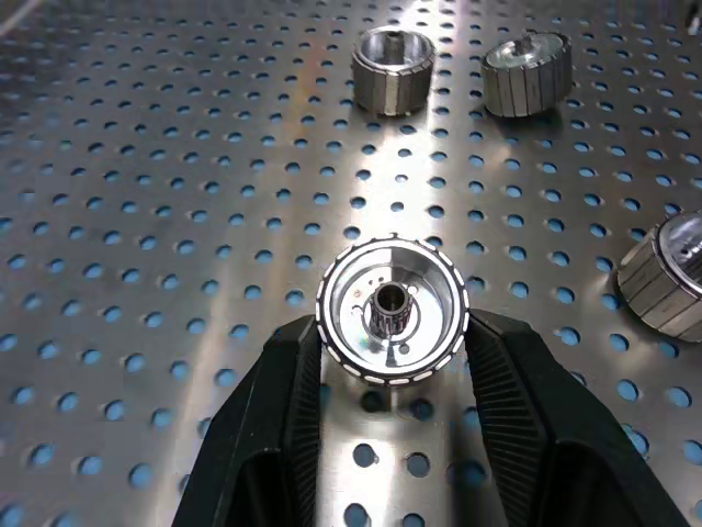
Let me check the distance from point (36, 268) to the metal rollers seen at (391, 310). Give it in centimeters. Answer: The metal rollers seen at (391, 310) lie at a distance from point (36, 268) of about 13.4 centimeters.
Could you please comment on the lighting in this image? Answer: The lighting is uneven, with bright glare reflecting off the shiny metal surface.
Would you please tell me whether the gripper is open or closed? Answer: The gripper is partly open, with its fingers apart on either side of a round metal part.
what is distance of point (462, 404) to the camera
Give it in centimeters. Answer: The distance between the camera and point (462, 404) comes out to 12.5 centimeters.
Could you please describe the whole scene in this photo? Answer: Two black gripper fingers reach in from the bottom of the photo, on either side of a round metal part with a ridged rim and a hollow post in its centre. Three similar silver cylindrical parts sit farther back and to the right. They all rest on a shiny metal surface covered with rows of small round holes.
